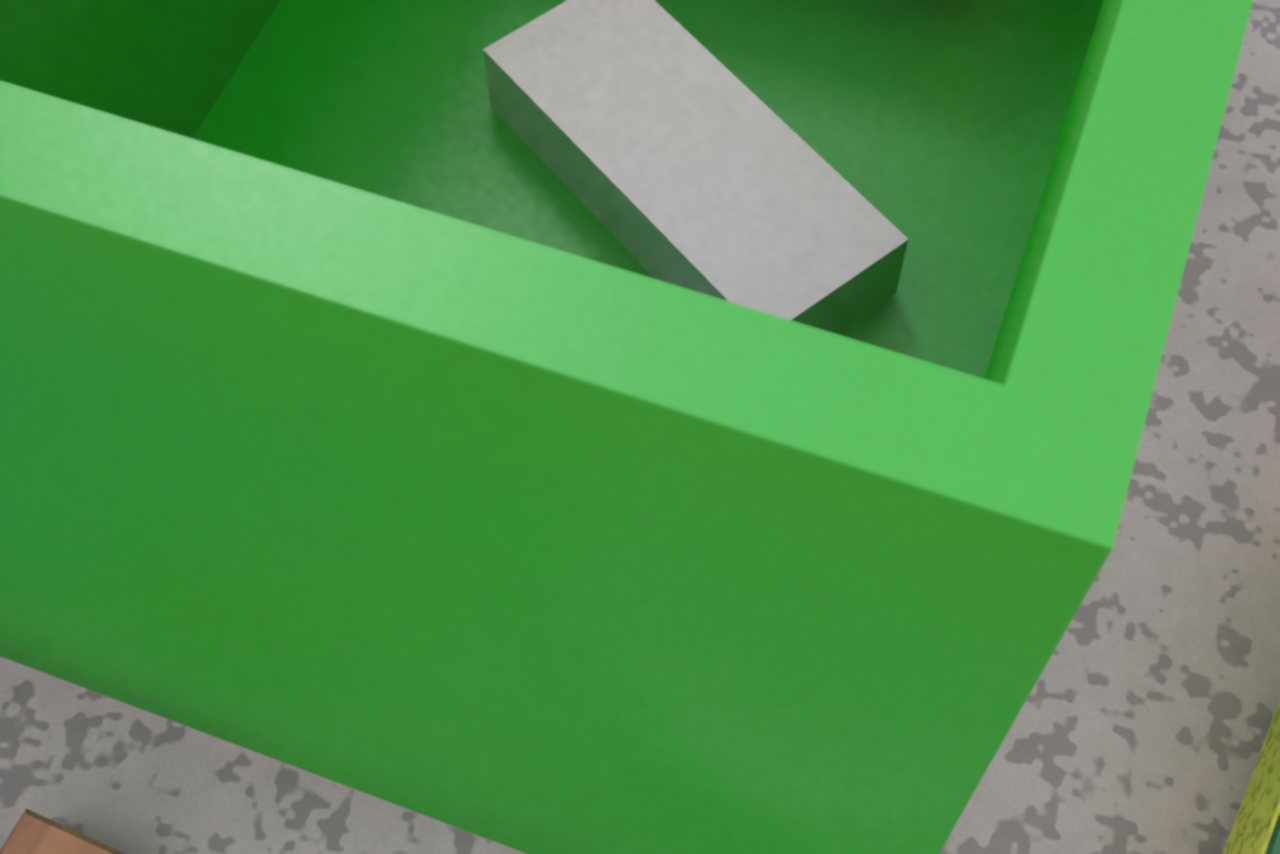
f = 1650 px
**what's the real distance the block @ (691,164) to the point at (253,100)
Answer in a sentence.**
My estimate is 103 mm.

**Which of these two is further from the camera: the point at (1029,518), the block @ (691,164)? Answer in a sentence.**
That's the block @ (691,164).

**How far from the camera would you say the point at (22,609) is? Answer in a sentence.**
The depth is 268 mm.

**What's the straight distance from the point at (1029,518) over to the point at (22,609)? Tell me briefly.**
Close to 193 mm.

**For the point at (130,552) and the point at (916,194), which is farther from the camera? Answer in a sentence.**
The farther one is the point at (916,194).

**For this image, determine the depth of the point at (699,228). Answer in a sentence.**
It's roughly 324 mm from the lens.

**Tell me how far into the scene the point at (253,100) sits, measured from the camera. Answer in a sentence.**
It's about 365 mm away.

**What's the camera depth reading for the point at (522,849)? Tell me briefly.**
285 mm.

